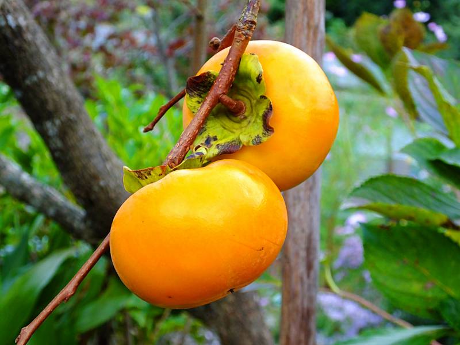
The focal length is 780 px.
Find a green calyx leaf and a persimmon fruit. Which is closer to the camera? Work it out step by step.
Green calyx leaf: pixel (226, 121), depth: about 33.9 cm
Persimmon fruit: pixel (198, 233), depth: about 29.9 cm
Depths: 29.9 < 33.9
Answer: persimmon fruit
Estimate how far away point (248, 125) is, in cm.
33.5
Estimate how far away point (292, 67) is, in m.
0.34
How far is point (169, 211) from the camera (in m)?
0.30
